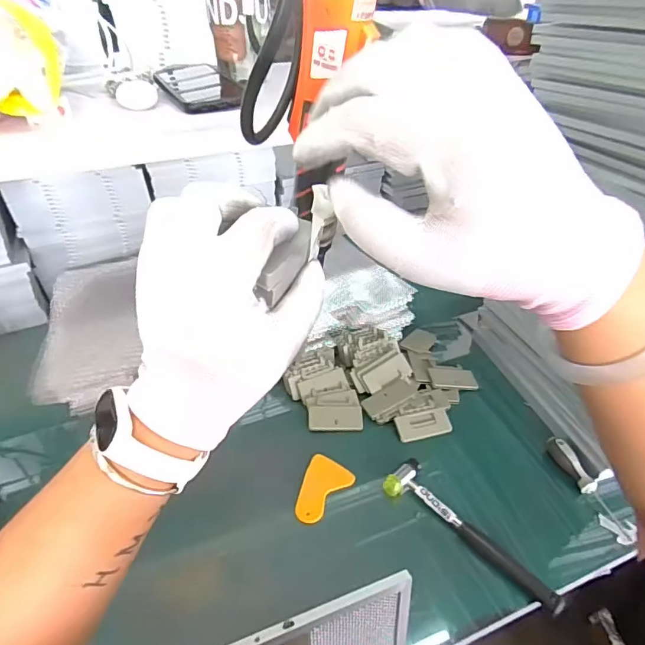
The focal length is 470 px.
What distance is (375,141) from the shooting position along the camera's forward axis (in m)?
0.18

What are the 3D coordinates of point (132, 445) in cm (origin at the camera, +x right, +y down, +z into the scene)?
(-10.3, 6.6, 25.4)

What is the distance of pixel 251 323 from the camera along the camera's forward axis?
0.25 metres

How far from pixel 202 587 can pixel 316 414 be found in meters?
0.29

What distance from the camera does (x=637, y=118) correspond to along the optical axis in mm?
504

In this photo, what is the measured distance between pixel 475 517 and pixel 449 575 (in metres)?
0.38

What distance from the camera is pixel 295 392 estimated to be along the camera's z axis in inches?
31.25

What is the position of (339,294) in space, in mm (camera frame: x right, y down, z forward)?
(33, -53, 890)

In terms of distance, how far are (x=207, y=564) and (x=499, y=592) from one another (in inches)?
15.73

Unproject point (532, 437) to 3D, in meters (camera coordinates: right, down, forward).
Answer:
(0.351, 0.192, 0.786)

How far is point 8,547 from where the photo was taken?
268mm

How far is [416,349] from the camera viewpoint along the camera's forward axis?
2.878ft

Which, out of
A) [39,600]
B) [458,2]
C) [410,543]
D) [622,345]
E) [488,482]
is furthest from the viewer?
[458,2]

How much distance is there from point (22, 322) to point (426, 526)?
869mm

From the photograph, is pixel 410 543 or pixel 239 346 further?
pixel 410 543

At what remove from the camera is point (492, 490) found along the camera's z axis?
2.982 feet

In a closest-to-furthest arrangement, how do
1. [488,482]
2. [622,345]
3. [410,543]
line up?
[622,345], [410,543], [488,482]

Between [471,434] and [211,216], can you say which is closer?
[211,216]

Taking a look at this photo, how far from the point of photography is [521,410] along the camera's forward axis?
31.61 inches

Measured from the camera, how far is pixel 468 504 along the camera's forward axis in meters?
0.97

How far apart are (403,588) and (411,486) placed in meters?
0.24

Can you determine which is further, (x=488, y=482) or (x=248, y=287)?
(x=488, y=482)

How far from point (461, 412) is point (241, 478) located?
0.47 m
